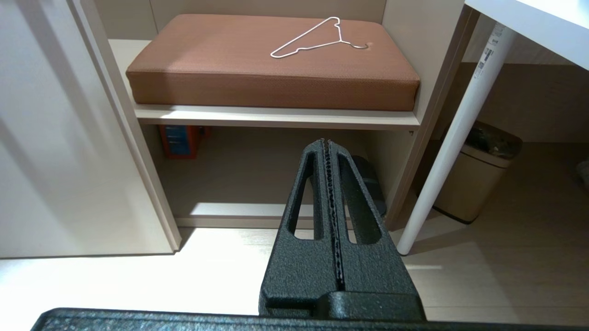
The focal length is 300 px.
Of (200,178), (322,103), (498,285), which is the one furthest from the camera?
(200,178)

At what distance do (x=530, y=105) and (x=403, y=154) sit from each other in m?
0.913

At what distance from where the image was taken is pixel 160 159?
3.533 ft

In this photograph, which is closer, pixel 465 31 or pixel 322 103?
pixel 465 31

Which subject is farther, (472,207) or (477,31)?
(472,207)

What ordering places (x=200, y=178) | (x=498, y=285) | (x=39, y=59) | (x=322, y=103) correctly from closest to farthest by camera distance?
(x=39, y=59), (x=322, y=103), (x=498, y=285), (x=200, y=178)

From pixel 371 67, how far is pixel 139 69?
55.2 cm

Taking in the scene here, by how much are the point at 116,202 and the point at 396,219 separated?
81.8 cm

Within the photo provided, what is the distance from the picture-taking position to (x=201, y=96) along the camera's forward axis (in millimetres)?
727

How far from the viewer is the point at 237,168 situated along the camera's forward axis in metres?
1.107

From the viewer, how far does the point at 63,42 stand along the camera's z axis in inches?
19.44

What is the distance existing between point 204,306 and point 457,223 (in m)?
0.870

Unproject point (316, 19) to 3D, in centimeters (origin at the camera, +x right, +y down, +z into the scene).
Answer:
(7.3, -50.2, 100.7)

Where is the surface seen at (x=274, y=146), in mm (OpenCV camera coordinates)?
(-84, -82, 1198)

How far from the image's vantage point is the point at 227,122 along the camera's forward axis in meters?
0.714

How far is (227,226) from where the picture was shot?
3.243ft

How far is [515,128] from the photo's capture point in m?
1.388

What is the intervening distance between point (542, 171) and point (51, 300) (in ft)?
5.919

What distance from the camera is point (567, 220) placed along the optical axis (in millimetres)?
1067

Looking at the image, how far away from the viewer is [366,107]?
0.752 meters

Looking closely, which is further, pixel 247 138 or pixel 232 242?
pixel 247 138

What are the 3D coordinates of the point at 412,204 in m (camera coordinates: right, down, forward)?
(0.423, 0.137, 1.072)

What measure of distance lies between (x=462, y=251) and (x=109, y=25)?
1.426 meters
